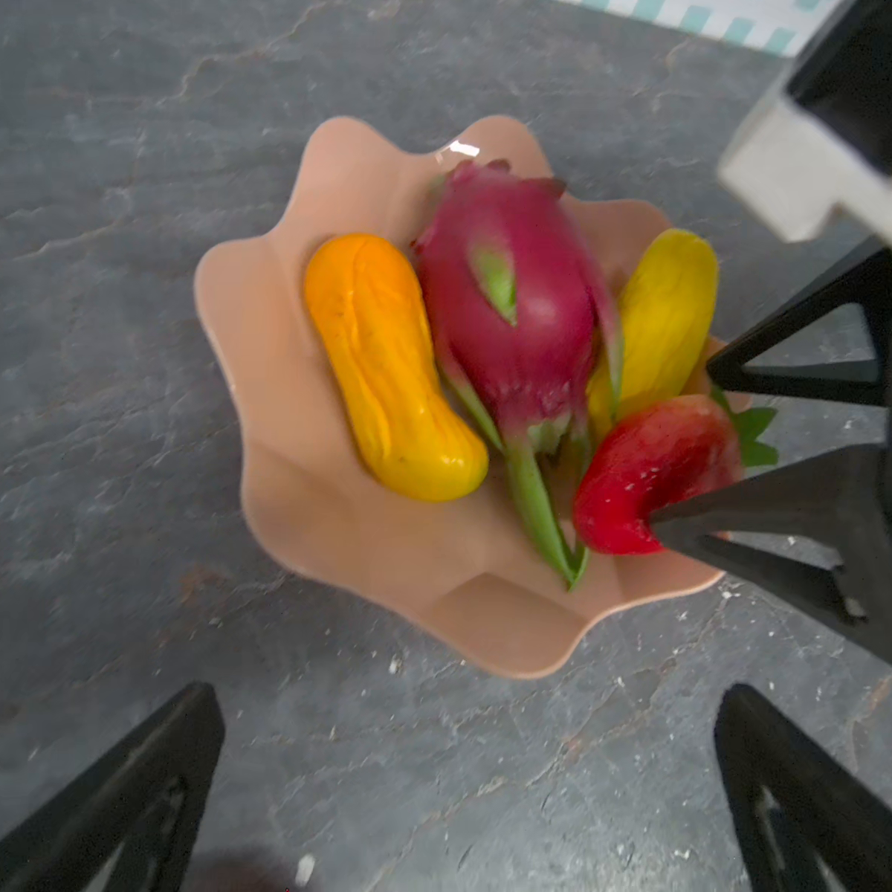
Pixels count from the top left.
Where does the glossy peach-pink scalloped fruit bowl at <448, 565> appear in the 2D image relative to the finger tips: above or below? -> above
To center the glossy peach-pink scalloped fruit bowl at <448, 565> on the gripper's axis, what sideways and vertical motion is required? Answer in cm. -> left 0.4, down 5.7
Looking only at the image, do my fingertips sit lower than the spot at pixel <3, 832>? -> no
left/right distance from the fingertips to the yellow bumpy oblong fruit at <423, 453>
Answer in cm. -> left 1.4
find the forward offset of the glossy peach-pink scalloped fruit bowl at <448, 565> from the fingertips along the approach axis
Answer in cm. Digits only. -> 10.8
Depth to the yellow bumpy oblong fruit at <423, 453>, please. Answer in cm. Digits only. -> 20.7
